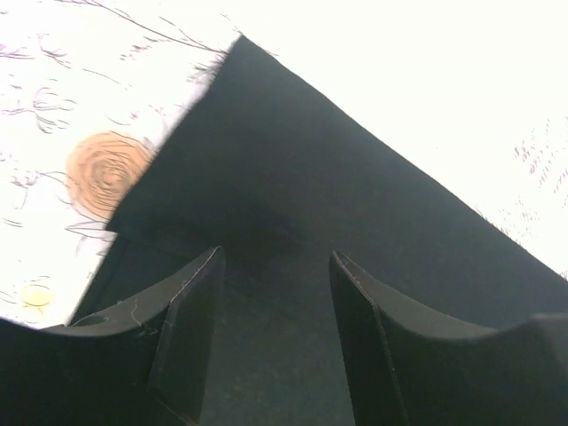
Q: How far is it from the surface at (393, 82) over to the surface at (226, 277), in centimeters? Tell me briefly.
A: Approximately 12.7 centimeters.
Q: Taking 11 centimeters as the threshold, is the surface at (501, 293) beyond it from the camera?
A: Yes.
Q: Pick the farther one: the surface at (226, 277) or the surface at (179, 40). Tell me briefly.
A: That would be the surface at (226, 277).
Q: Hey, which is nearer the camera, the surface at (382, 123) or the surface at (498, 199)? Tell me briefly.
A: The surface at (382, 123) is closest.
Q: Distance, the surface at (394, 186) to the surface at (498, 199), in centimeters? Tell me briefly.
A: Close to 7.3 centimeters.
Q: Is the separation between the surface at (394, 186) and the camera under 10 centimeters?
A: No.
